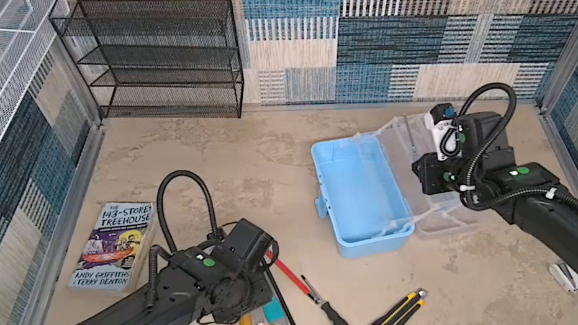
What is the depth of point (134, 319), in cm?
50.2
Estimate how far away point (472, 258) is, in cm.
96.2
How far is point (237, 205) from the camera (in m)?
1.047
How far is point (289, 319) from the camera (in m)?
0.877
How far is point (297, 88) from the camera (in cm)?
123.5
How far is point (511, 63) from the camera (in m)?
1.182
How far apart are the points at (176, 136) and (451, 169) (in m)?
0.706
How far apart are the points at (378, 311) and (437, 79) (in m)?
0.632
